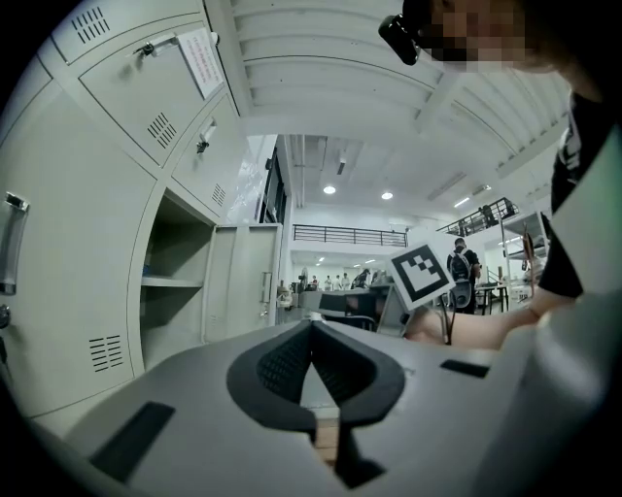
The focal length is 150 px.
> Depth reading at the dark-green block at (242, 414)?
I'd need a view that shows the dark-green block, and this one doesn't.
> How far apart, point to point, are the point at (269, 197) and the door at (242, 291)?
3.82 metres
